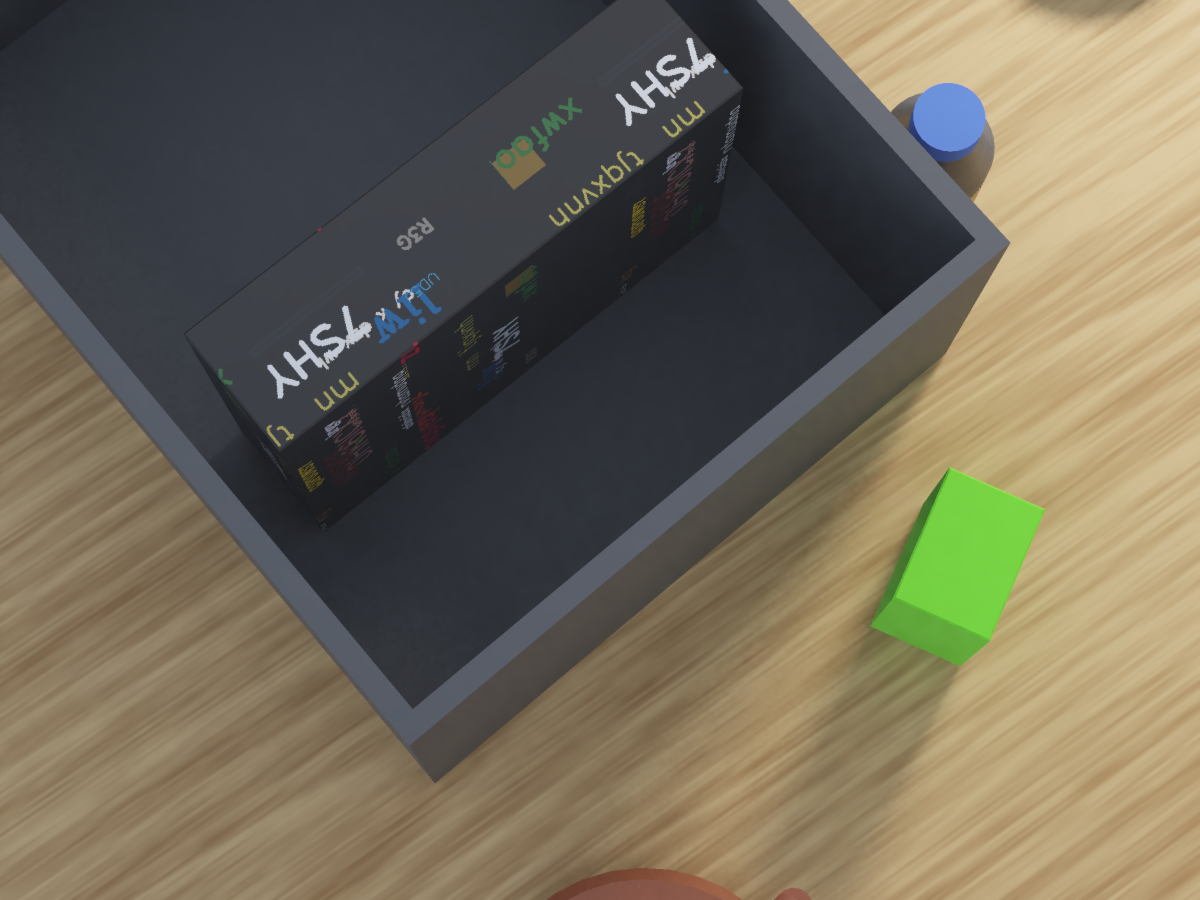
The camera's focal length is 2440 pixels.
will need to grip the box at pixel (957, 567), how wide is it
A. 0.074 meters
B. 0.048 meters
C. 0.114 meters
B.
